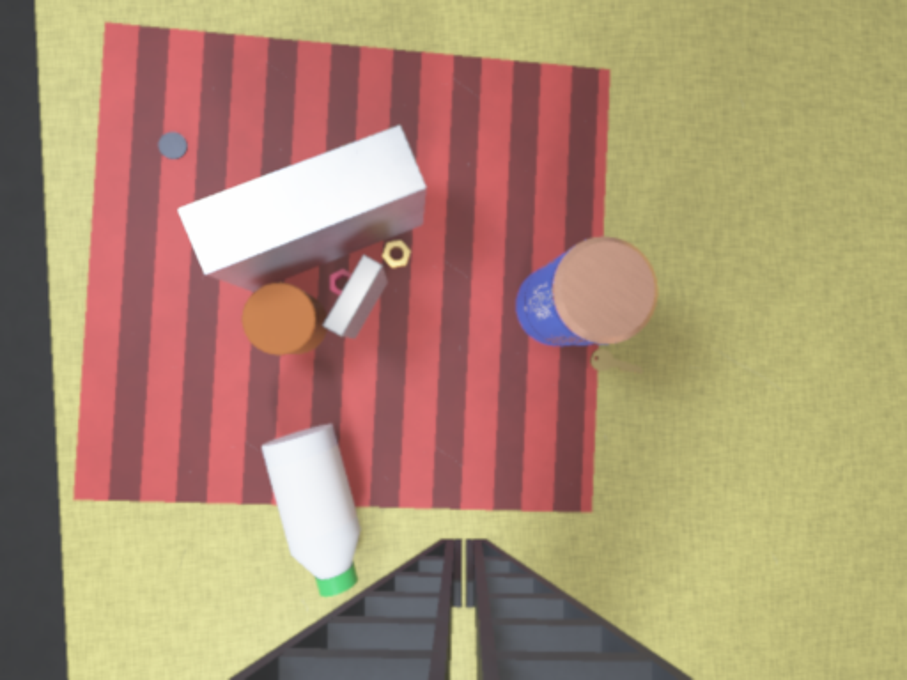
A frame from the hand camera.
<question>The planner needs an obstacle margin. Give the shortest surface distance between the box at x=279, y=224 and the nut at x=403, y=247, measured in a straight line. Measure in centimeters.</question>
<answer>0.5</answer>
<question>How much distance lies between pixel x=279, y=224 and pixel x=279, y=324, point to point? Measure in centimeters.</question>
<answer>7.4</answer>
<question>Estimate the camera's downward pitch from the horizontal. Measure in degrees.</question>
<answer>85</answer>
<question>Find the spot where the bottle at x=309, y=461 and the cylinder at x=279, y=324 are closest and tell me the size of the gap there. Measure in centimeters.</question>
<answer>5.9</answer>
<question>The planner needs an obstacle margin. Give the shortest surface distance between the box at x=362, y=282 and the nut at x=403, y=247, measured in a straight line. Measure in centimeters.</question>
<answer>1.1</answer>
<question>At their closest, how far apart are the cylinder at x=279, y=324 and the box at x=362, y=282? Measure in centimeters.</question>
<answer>1.0</answer>
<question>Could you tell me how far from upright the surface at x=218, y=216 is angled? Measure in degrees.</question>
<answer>90</answer>
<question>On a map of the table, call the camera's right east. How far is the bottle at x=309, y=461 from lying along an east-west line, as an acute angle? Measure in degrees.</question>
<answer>75</answer>
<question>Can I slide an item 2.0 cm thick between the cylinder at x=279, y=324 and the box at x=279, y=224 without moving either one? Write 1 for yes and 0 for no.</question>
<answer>0</answer>
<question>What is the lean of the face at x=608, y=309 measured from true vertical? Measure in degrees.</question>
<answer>90</answer>
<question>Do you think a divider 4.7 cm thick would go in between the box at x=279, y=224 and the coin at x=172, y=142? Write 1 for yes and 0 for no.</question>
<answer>1</answer>
